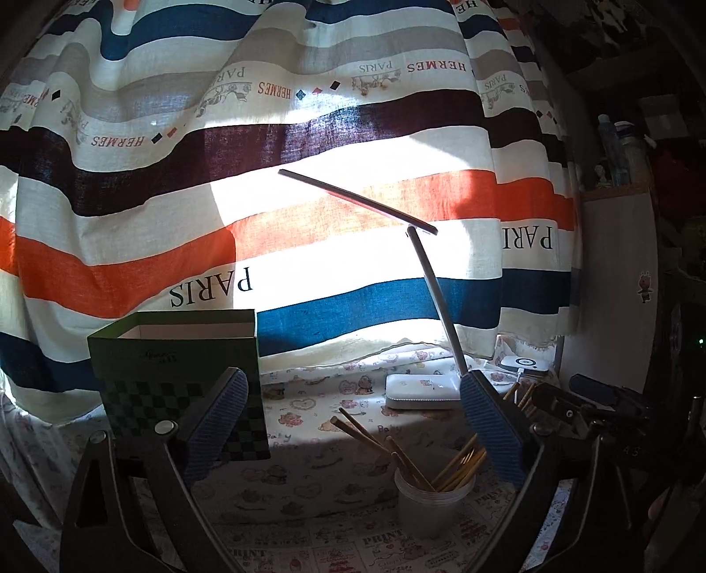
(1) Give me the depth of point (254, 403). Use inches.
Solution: 8.6
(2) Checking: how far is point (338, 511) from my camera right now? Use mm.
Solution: 287
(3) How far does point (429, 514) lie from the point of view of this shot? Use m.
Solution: 0.225
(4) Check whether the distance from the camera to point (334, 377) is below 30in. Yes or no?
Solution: yes
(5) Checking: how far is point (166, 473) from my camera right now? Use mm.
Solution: 46
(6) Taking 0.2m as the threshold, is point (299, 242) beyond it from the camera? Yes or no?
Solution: yes
